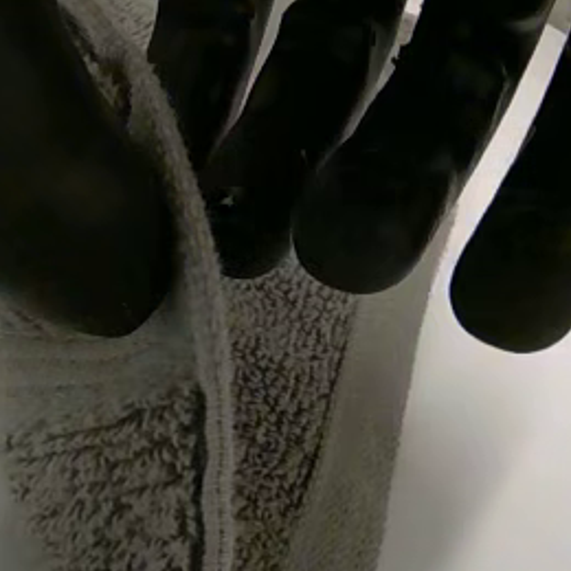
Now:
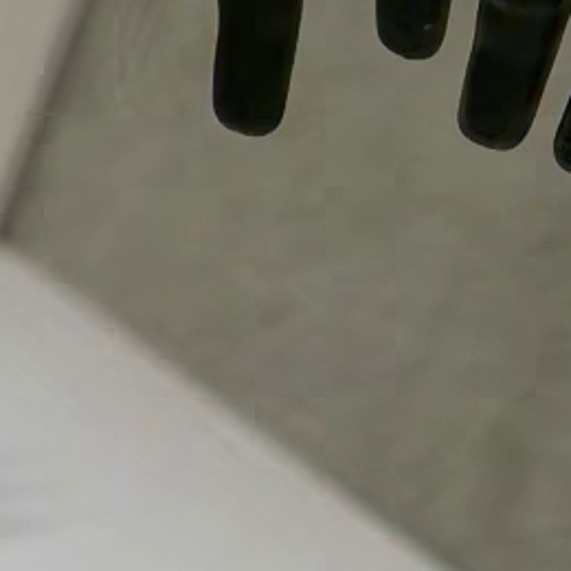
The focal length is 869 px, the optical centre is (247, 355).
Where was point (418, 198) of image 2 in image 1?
out of view
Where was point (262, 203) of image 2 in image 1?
out of view
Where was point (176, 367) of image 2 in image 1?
out of view
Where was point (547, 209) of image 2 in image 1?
out of view
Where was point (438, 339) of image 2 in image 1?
out of view
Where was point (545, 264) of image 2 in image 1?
out of view
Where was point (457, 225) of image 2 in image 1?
out of view
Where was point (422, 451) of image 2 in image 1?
out of view
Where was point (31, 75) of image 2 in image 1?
out of view
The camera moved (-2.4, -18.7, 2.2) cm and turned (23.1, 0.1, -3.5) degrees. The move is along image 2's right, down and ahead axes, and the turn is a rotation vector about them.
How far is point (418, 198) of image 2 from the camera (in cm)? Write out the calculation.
Match in image 1: out of view, so can't triangulate
Estimated depth ≈ 68.7 cm
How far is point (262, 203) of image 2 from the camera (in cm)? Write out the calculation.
Match in image 1: out of view, so can't triangulate
Estimated depth ≈ 77.1 cm
